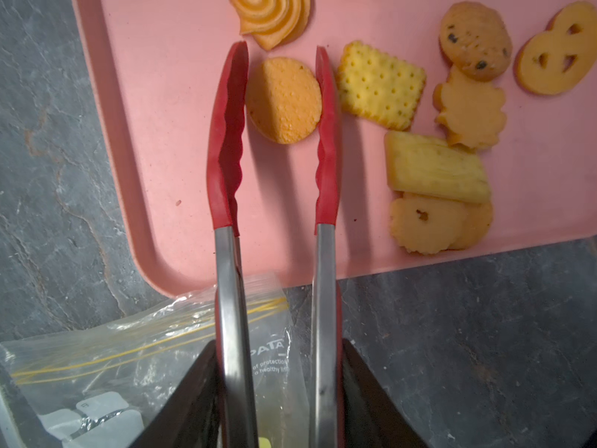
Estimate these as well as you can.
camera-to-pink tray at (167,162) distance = 0.139 m
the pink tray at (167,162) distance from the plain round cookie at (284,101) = 0.074 m
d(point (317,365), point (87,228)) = 0.152 m
